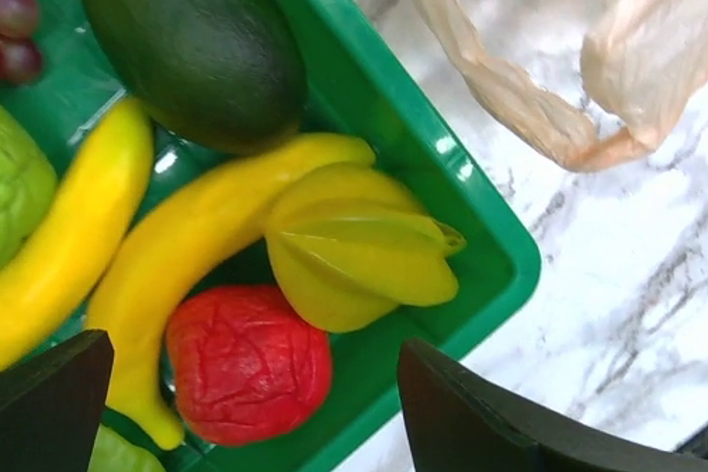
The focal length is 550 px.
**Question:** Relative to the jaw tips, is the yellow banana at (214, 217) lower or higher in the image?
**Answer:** higher

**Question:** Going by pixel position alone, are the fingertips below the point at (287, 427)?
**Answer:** no

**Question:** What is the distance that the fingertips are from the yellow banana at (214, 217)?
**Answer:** 0.076 m

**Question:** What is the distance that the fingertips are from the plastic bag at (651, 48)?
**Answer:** 0.135 m

